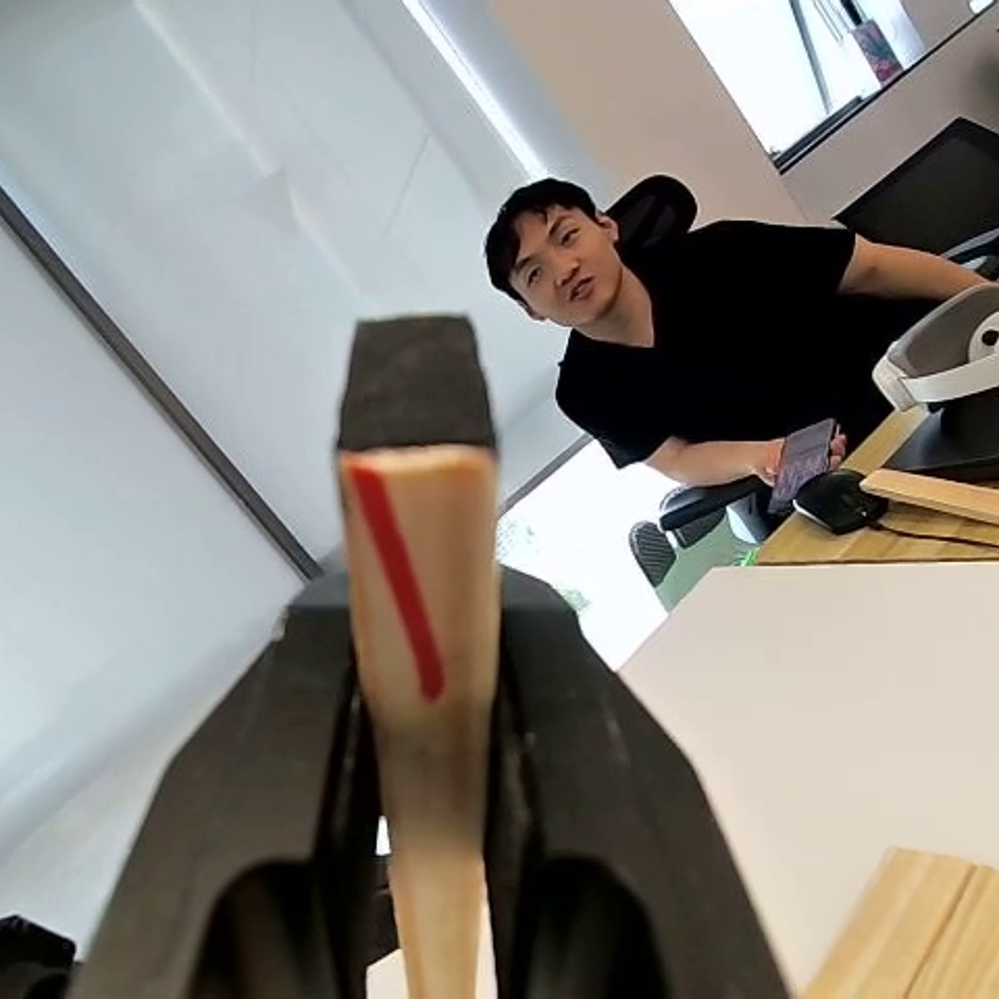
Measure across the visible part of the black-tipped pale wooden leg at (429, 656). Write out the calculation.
Real size ≈ 1.4 cm
Endpoints: (356, 658), (497, 655)
Size in the image = √((497 - 356)² + (658 - 655)²) = 141 px
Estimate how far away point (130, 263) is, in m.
1.382
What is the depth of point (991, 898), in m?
0.252
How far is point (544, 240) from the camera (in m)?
0.900
